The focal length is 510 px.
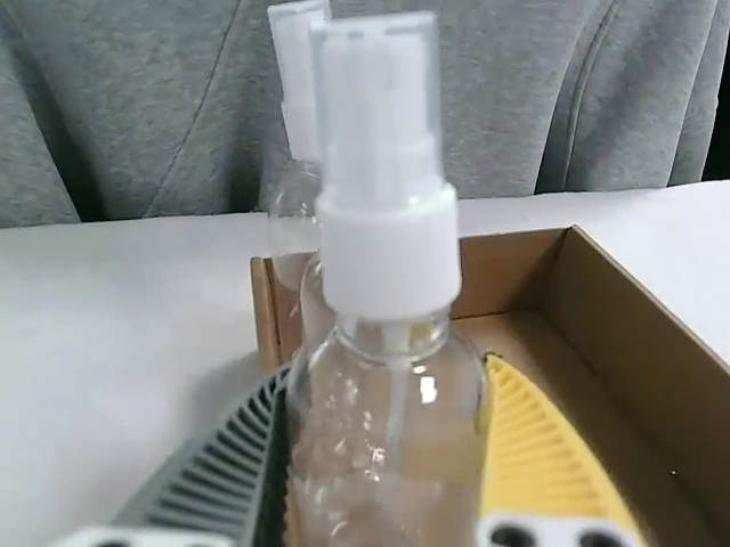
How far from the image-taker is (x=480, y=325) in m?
0.26

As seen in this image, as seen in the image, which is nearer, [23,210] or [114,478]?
[114,478]

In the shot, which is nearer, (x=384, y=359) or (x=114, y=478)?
(x=384, y=359)

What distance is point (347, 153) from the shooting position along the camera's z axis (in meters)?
0.07

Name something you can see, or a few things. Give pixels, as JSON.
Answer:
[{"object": "clear bottle", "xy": [384, 386]}]

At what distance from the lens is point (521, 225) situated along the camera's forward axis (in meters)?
0.35

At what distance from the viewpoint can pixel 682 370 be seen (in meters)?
0.19

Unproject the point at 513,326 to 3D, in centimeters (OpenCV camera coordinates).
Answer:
(7.6, 2.6, 26.3)

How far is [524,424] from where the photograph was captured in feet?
0.33

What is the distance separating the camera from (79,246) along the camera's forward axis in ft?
1.00

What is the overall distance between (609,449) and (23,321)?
0.27 metres

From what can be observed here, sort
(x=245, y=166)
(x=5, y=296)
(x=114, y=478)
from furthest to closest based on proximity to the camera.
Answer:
(x=245, y=166)
(x=5, y=296)
(x=114, y=478)

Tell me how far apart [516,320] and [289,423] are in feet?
0.61

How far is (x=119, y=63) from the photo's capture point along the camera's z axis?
29.5cm

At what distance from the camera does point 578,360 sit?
0.24 metres

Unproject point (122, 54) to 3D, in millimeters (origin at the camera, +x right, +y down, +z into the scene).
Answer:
(-138, -125, 292)

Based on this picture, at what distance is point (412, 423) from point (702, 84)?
37.3 centimetres

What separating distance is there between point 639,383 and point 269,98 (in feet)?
0.82
